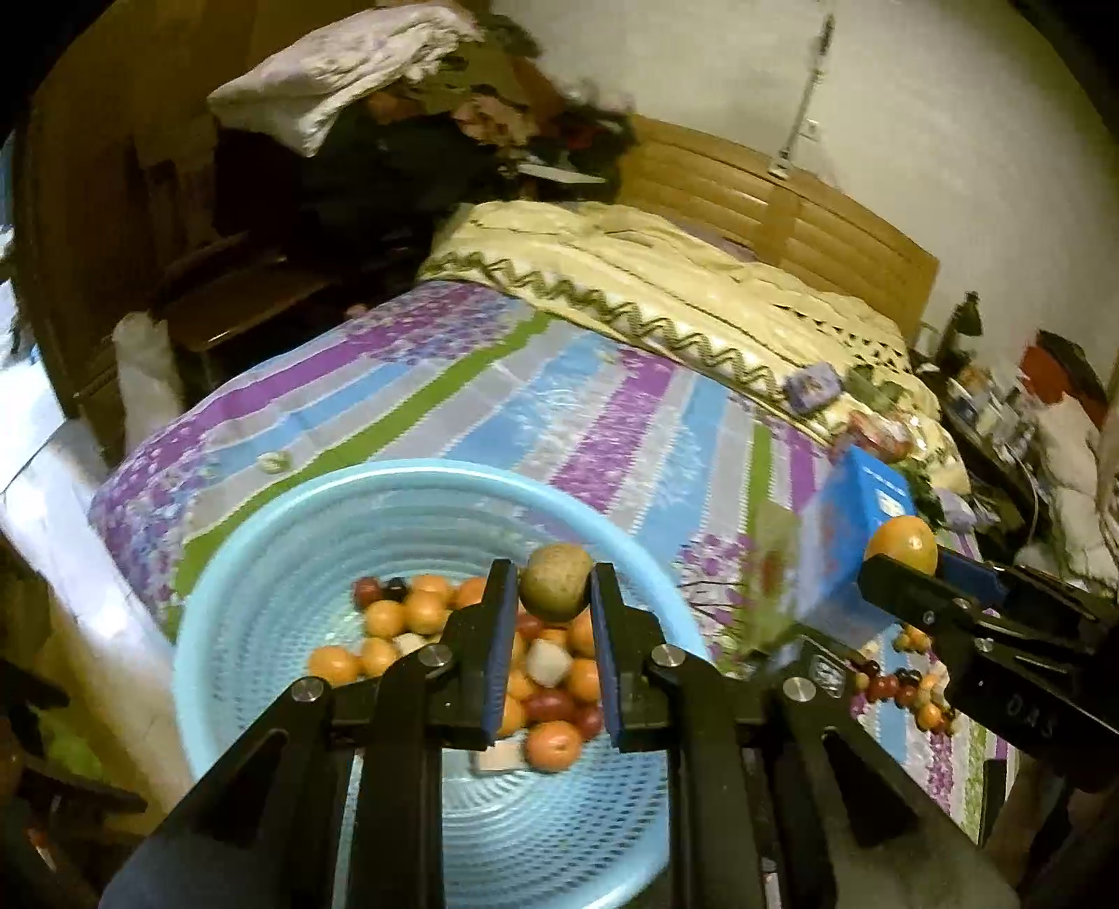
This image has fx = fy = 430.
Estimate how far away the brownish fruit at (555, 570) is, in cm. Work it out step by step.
Actual span ≈ 2.3 cm
Edge pixels: (546, 622), (561, 542)
Apparent span = sqrt((561 - 546)^2 + (622 - 542)^2) = 81 px
Distance from the camera = focal length * actual span / apparent span = 430 * 2.3 / 81 = 12.2 cm
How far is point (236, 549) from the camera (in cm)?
22.6
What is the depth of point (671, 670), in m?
0.07
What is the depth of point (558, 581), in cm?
11.2
